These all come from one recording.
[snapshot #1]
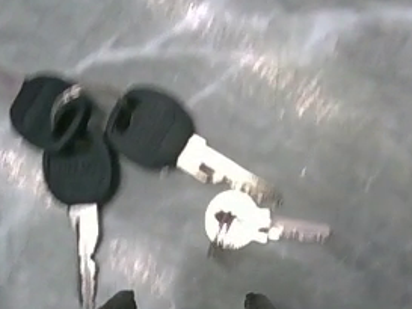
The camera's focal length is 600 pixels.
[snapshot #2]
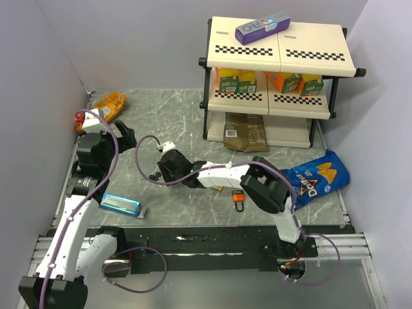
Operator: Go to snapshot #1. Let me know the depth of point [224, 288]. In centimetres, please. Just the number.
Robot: 17.0
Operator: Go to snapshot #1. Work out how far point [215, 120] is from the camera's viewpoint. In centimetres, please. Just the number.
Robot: 17.3
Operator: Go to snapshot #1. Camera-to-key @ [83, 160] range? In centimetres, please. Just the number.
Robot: 17.6
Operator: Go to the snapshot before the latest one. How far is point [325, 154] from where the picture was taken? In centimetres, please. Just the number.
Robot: 16.7
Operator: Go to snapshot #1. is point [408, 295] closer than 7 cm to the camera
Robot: no
